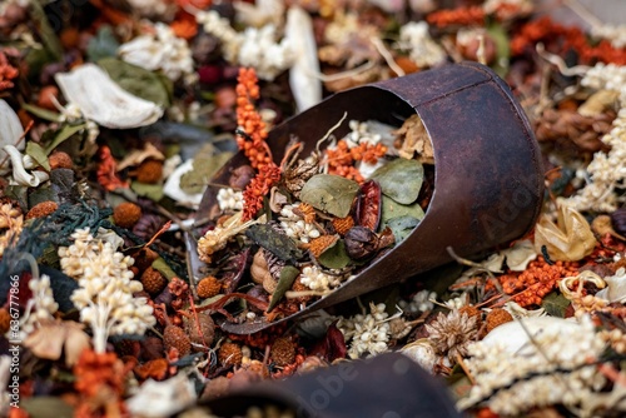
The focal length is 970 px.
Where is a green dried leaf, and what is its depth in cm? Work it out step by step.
Location: (139, 80)
Edge pixels: (99, 60), (169, 96)
Apparent size = √((169 − 99)² + (96 − 60)²) = 79 px
Physical size ≈ 3.9 cm
Distance from the camera = focal length × physical size / apparent size = 970 × 3.9 / 79 = 47.9 cm
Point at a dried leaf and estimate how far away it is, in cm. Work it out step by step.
Location: (105, 99)
Edge pixels: (55, 75), (154, 122)
Apparent size = √((154 − 55)² + (122 − 75)²) = 110 px
Physical size ≈ 5.2 cm
Distance from the camera = focal length × physical size / apparent size = 970 × 5.2 / 110 = 45.9 cm
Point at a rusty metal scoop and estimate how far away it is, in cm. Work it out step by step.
Location: (461, 170)
Edge pixels: (193, 253), (531, 133)
Apparent size = √((531 − 193)² + (253 − 133)²) = 359 px
Physical size ≈ 14.9 cm
Distance from the camera = focal length × physical size / apparent size = 970 × 14.9 / 359 = 40.3 cm
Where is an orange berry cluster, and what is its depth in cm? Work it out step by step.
Location: (536, 280)
Edge pixels: (505, 292), (577, 264)
Apparent size = √((577 − 505)² + (292 − 264)²) = 77 px
Physical size ≈ 3.3 cm
Distance from the camera = focal length × physical size / apparent size = 970 × 3.3 / 77 = 41.6 cm
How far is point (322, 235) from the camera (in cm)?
40.9
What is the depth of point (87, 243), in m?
0.388
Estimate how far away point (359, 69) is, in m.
0.497
